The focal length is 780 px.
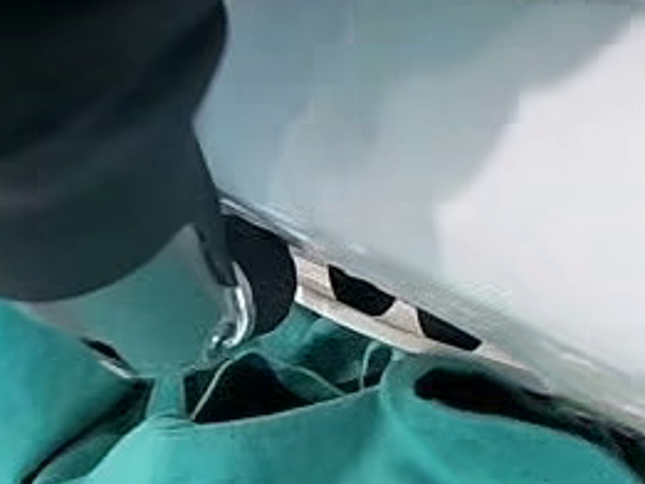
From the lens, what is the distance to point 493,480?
102 mm

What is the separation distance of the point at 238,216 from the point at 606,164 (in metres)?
0.049

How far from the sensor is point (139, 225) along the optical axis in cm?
7.9

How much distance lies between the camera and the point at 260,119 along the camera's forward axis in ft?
0.311

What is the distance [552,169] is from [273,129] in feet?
0.113

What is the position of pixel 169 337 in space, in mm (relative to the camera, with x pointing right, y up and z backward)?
(-19, -12, -99)

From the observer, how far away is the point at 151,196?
0.078 m

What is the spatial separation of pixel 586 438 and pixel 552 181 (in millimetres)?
49

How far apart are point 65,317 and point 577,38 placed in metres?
0.061

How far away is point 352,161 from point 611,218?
29 millimetres

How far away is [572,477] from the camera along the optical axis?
0.099m

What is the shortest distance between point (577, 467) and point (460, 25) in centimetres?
5.9

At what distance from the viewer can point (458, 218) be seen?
0.080m

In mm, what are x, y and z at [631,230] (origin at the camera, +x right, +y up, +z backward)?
(30, 1, -72)

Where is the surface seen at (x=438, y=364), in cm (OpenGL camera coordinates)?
(1.8, -1.9, -11.6)

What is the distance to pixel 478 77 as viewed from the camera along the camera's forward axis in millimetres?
81

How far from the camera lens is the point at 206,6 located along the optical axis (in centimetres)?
6.9

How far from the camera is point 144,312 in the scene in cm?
9.1
